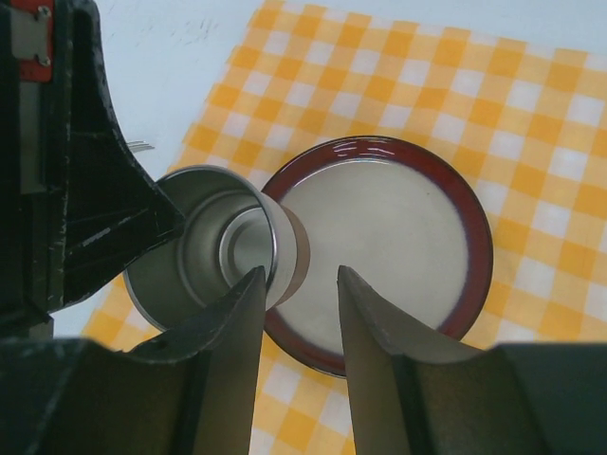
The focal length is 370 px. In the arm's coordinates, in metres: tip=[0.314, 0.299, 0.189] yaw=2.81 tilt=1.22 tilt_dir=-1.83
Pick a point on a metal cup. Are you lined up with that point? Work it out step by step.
Metal cup: pixel (239, 231)
Spot straight below the gripper: (346, 317)
Gap right in the picture ≈ -0.050 m
Gap up in the picture ≈ 0.040 m
Picture right, in the arm's axes = (cos(yaw), sin(yaw)) = (cos(2.81), sin(2.81)) = (-0.946, 0.326)
Picture up, in the arm's axes = (-sin(yaw), cos(yaw)) = (-0.326, -0.946)
Move = gap right · picture right + gap up · picture up = -0.050 · (-0.946, 0.326) + 0.040 · (-0.326, -0.946) = (0.034, -0.054) m
Target = tip + move = (0.314, 0.299) + (0.034, -0.054) = (0.348, 0.245) m
Distance to move = √(0.034² + (-0.054)²) = 0.064 m
Lined up (within 0.02 m)? 0.064 ≥ 0.02, so no
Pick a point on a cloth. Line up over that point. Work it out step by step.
Cloth: pixel (508, 109)
Spot straight below the gripper: (346, 317)
Gap right in the picture ≈ 0.152 m
Gap up in the picture ≈ 0.177 m
Picture right, in the arm's axes = (cos(yaw), sin(yaw)) = (cos(2.81), sin(2.81)) = (-0.946, 0.326)
Picture up, in the arm's axes = (-sin(yaw), cos(yaw)) = (-0.326, -0.946)
Move = gap right · picture right + gap up · picture up = 0.152 · (-0.946, 0.326) + 0.177 · (-0.326, -0.946) = (-0.201, -0.118) m
Target = tip + move = (0.314, 0.299) + (-0.201, -0.118) = (0.113, 0.181) m
Distance to move = √((-0.201)² + (-0.118)²) = 0.233 m
Lined up already (within 0.02 m)? 0.233 ≥ 0.02, so no
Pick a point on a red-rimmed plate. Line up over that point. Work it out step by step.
Red-rimmed plate: pixel (382, 208)
Spot straight below the gripper: (346, 317)
Gap right in the picture ≈ 0.035 m
Gap up in the picture ≈ 0.091 m
Picture right, in the arm's axes = (cos(yaw), sin(yaw)) = (cos(2.81), sin(2.81)) = (-0.946, 0.326)
Picture up, in the arm's axes = (-sin(yaw), cos(yaw)) = (-0.326, -0.946)
Move = gap right · picture right + gap up · picture up = 0.035 · (-0.946, 0.326) + 0.091 · (-0.326, -0.946) = (-0.063, -0.075) m
Target = tip + move = (0.314, 0.299) + (-0.063, -0.075) = (0.251, 0.224) m
Distance to move = √((-0.063)² + (-0.075)²) = 0.098 m
Lined up already (within 0.02 m)? 0.098 ≥ 0.02, so no
